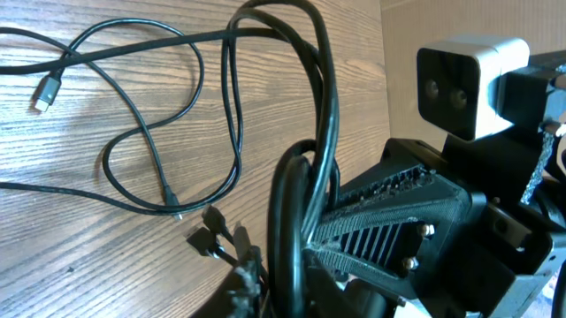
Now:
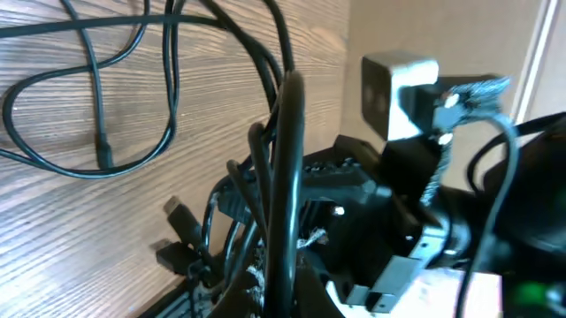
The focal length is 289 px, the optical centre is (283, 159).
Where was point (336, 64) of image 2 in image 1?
[377, 90]
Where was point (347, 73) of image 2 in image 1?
[390, 97]
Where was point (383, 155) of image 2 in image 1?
moved
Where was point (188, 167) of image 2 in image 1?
[246, 200]
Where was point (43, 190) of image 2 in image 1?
[132, 225]
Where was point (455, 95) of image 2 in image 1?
moved
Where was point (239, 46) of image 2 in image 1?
[281, 87]
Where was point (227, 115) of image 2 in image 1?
[276, 150]
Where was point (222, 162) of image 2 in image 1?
hidden
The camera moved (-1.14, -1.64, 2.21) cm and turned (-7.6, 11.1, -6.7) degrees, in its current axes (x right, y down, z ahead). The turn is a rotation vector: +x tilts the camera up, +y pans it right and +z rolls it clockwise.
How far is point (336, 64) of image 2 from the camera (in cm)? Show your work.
Same point in image 1: (377, 90)
Lens distortion: small
Without the rotation = (377, 90) rotated by (7.6, -11.1, 6.7) degrees = (330, 60)
Shift in x = 330 − 336 = -6 px, too small to triangulate
Depth ≈ 77.5 cm
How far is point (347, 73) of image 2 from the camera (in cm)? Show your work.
Same point in image 1: (390, 97)
Lens distortion: small
Without the rotation = (390, 97) rotated by (7.6, -11.1, 6.7) degrees = (341, 70)
Shift in x = 341 − 347 = -6 px, too small to triangulate
Depth ≈ 84.6 cm
